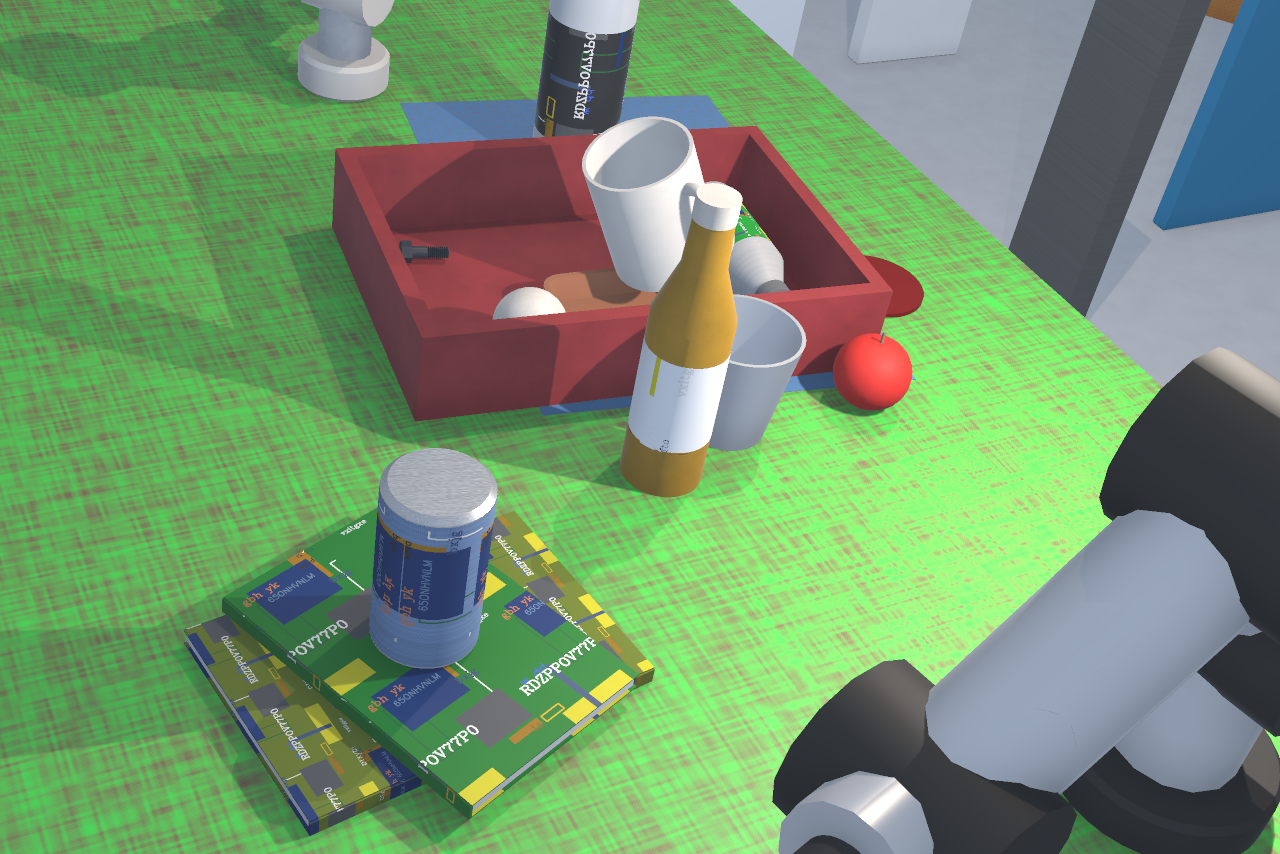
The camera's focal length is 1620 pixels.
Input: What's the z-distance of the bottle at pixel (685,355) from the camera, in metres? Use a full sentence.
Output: The camera sees the bottle at pixel (685,355) at a depth of 1.07 m.
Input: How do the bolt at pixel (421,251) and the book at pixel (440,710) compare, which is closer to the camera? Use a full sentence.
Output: From the camera's viewpoint, the closer of the bolt at pixel (421,251) and the book at pixel (440,710) is the book.
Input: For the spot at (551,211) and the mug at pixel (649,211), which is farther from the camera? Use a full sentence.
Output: Of the spot at (551,211) and the mug at pixel (649,211), the camera is farther from the spot at (551,211).
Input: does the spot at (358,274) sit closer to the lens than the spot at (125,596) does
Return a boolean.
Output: false
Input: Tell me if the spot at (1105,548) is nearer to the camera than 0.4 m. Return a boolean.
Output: false
